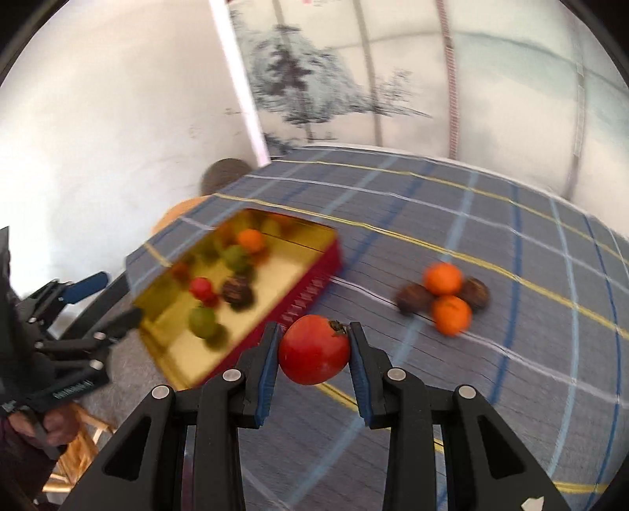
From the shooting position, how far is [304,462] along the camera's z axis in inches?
5.65

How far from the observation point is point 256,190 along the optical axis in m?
0.528

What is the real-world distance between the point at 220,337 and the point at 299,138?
5.017ft

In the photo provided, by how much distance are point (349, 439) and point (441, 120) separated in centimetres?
100.1

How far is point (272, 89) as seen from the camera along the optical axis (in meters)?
1.276

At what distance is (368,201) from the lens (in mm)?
399

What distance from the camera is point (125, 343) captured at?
104.9 centimetres

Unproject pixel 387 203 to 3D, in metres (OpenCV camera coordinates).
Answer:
(0.126, -0.107, 0.386)

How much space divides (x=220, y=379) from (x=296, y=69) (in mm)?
1562

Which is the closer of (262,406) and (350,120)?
(262,406)

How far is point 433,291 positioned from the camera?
0.713ft

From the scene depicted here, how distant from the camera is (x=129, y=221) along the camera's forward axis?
1.260 metres

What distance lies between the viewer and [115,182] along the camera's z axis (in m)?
1.082

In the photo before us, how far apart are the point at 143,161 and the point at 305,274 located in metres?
1.600

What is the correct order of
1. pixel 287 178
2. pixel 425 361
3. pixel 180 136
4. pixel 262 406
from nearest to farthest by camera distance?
pixel 262 406, pixel 425 361, pixel 287 178, pixel 180 136

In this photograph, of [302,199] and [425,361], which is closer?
[425,361]

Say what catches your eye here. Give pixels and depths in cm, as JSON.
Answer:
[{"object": "table", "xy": [511, 353], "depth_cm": 16.4}, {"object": "red tomato", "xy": [314, 349], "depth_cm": 9.7}, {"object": "gold tin", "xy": [314, 231], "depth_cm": 29.9}]

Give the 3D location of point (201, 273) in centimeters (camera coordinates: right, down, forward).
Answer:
(-16.3, 1.0, 32.9)
